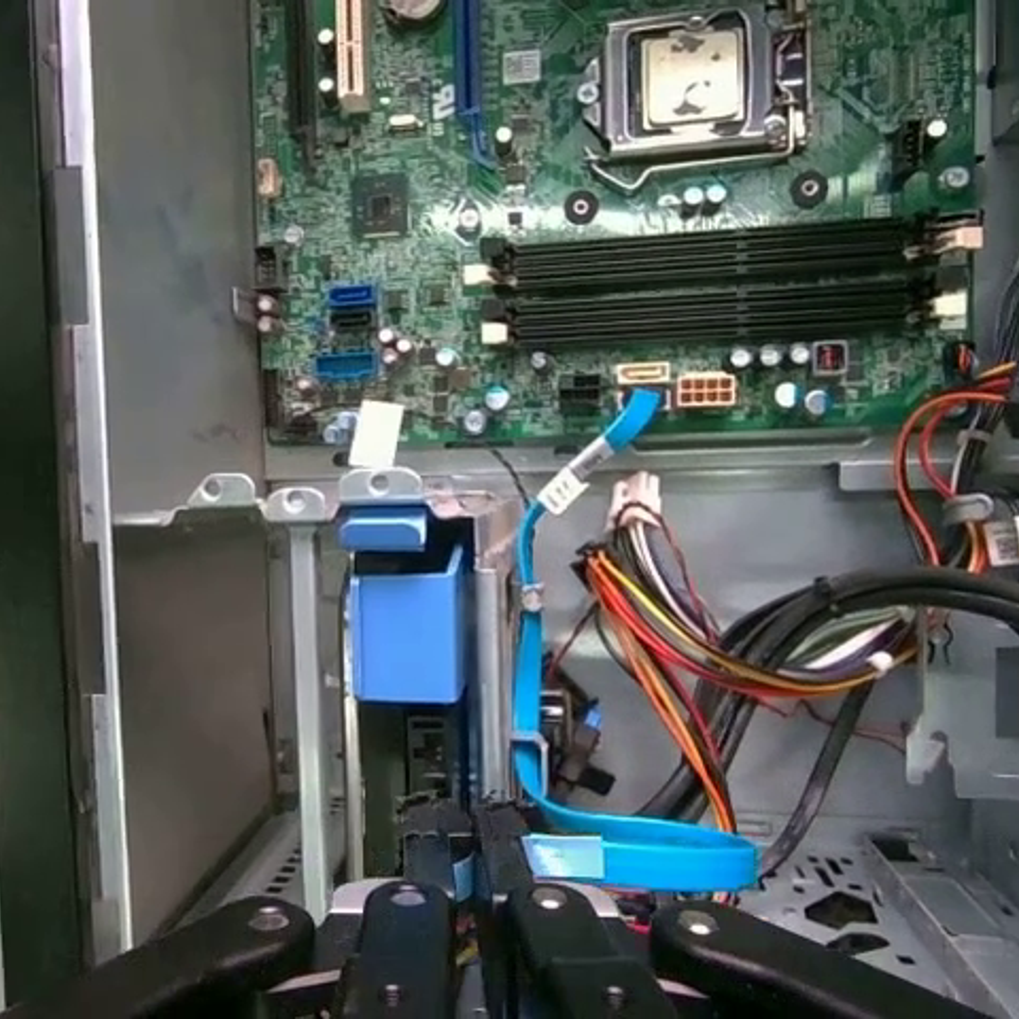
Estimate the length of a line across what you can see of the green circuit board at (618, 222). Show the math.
True size: about 24.0 cm
Endpoints: (257, 222), (956, 222)
Apparent size = 956 - 257 = 699 px
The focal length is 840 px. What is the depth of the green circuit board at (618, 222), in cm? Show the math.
Distance from the camera = focal length * true size / apparent size = 840 * 24.0 / 699 = 28.8 cm
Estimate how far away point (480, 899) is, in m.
0.132
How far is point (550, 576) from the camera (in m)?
0.320
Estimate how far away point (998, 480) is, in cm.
25.2
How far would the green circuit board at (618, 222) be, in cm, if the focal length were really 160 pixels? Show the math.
Distance from the camera = focal length * true size / apparent size = 160 * 24.0 / 699 = 5.5 cm
